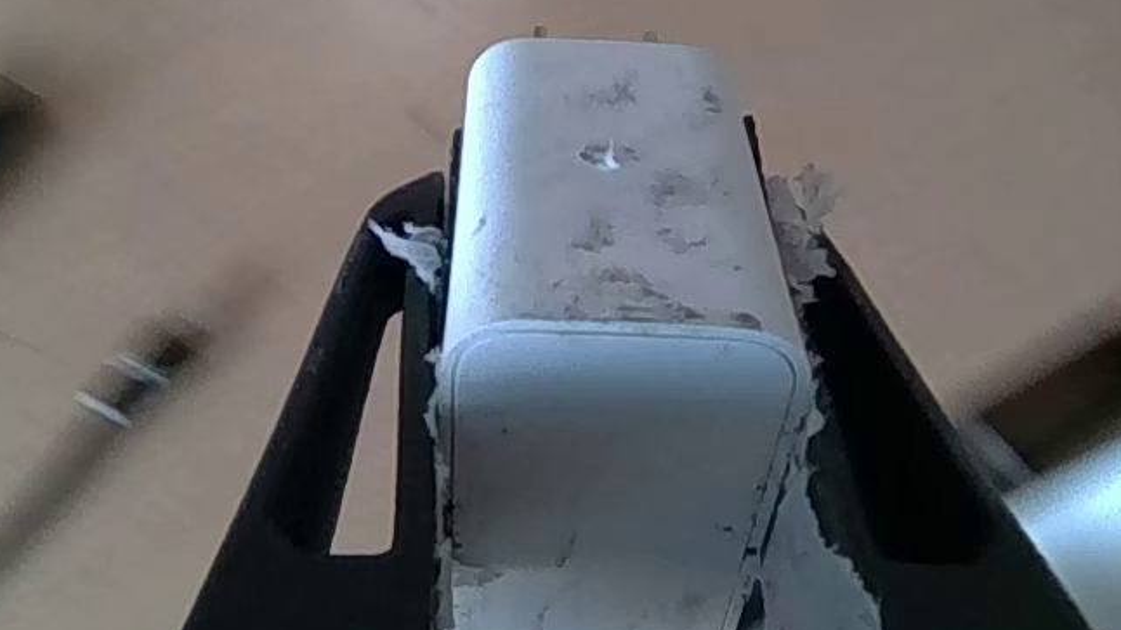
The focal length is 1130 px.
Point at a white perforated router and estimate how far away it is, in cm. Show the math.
Location: (622, 405)
Edge pixels: (437, 371), (810, 385)
Apparent span = sqrt((810 - 437)**2 + (385 - 371)**2) = 373 px
Real span ~ 2.9 cm
Distance from the camera = focal length * real span / apparent span = 1130 * 2.9 / 373 = 8.8 cm
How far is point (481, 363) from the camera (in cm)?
8.8
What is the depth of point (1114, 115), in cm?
42.2
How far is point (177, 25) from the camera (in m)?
0.377
